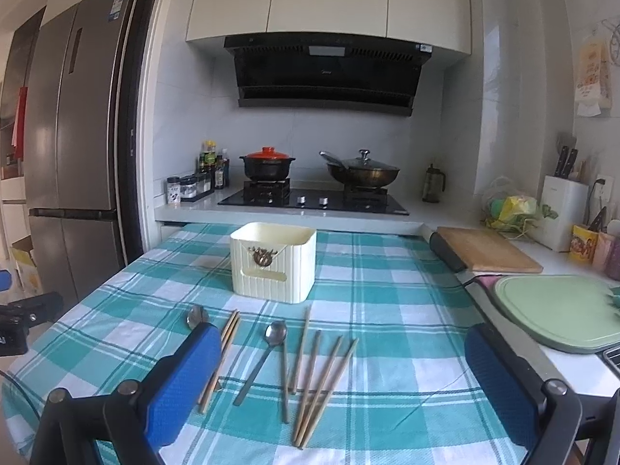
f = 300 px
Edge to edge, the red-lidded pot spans 20.4 cm.
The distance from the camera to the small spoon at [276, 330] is 46.7 cm.
